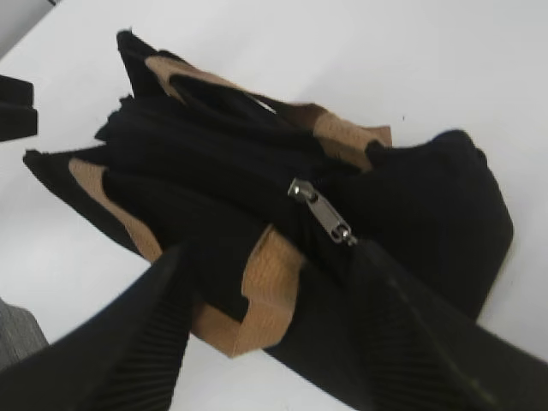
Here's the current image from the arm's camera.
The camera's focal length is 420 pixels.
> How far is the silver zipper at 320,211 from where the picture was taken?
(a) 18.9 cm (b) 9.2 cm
a
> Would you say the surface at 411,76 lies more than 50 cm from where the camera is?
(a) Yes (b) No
b
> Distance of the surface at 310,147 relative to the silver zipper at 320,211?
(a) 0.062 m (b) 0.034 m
b
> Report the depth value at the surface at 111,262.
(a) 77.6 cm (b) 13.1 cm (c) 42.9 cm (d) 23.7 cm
c
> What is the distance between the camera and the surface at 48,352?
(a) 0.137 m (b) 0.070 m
b
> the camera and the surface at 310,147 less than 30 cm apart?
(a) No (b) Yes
b
